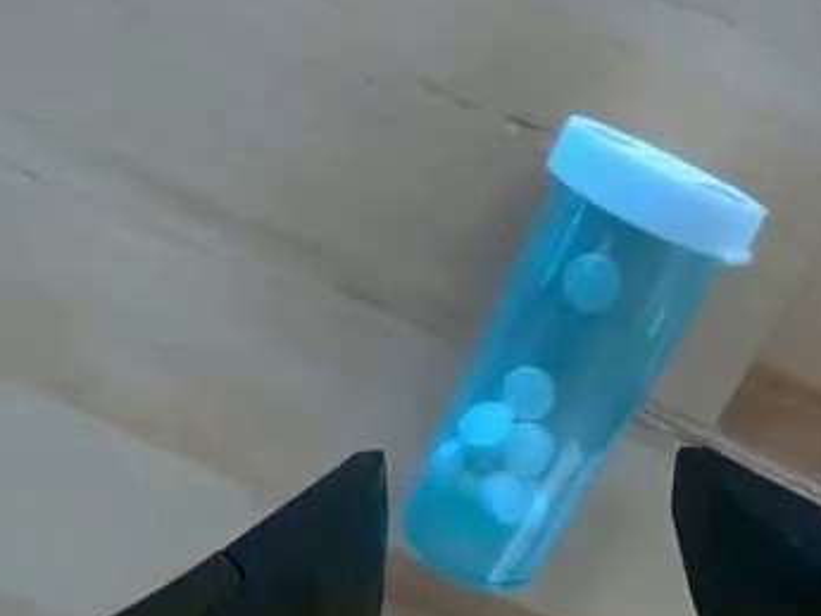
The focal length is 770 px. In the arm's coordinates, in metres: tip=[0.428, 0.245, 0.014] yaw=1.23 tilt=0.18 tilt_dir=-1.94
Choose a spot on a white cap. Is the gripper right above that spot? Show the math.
White cap: pixel (660, 181)
Where the gripper would land: (544, 478)
Gap right in the picture ≈ 0.012 m
Gap up in the picture ≈ 0.044 m
Picture right, in the arm's axes = (cos(yaw), sin(yaw)) = (cos(1.23), sin(1.23)) = (0.334, 0.942)
Picture up, in the arm's axes = (-sin(yaw), cos(yaw)) = (-0.942, 0.334)
Move = gap right × picture right + gap up × picture up = 0.012 × (0.334, 0.942) + 0.044 × (-0.942, 0.334) = (-0.037, 0.026) m
Target = tip + move = (0.428, 0.245) + (-0.037, 0.026) = (0.391, 0.271) m
Length of the move = √((-0.037)² + 0.026²) = 0.045 m
Lined up (within 0.02 m)? 0.045 ≥ 0.02, so no
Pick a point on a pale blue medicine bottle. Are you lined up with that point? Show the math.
Pale blue medicine bottle: pixel (574, 372)
Where the gripper would land: (544, 478)
Gap right in the picture ≈ 0.003 m
Gap up in the picture ≈ 0.017 m
Picture right, in the arm's axes = (cos(yaw), sin(yaw)) = (cos(1.23), sin(1.23)) = (0.334, 0.942)
Picture up, in the arm's axes = (-sin(yaw), cos(yaw)) = (-0.942, 0.334)
Move = gap right × picture right + gap up × picture up = 0.003 × (0.334, 0.942) + 0.017 × (-0.942, 0.334) = (-0.015, 0.009) m
Target = tip + move = (0.428, 0.245) + (-0.015, 0.009) = (0.413, 0.254) m
Length of the move = √((-0.015)² + 0.009²) = 0.017 m
Lined up (within 0.02 m)? 0.017 < 0.02, so yes
